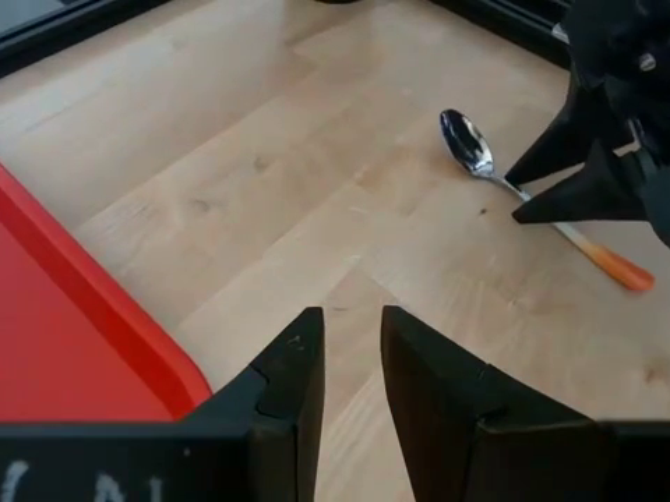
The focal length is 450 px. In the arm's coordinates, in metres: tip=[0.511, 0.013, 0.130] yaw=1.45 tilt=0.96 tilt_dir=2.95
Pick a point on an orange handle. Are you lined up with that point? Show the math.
Orange handle: at (621, 265)
Going straight down, the gripper lands at: (304, 450)
Error right in the image ≈ 0.196 m
Error up in the image ≈ 0.107 m
Image right, in the arm's axes = (cos(yaw), sin(yaw)) = (cos(1.45), sin(1.45)) = (0.121, 0.993)
Image up, in the arm's axes = (-sin(yaw), cos(yaw)) = (-0.993, 0.121)
Move = error right × image right + error up × image up = 0.196 × (0.121, 0.993) + 0.107 × (-0.993, 0.121) = (-0.083, 0.208) m
Target = tip + move = (0.511, 0.013) + (-0.083, 0.208) = (0.428, 0.221) m
Length of the move = √((-0.083)² + 0.208²) = 0.224 m
Lined up (within 0.02 m)? 0.224 ≥ 0.02, so no
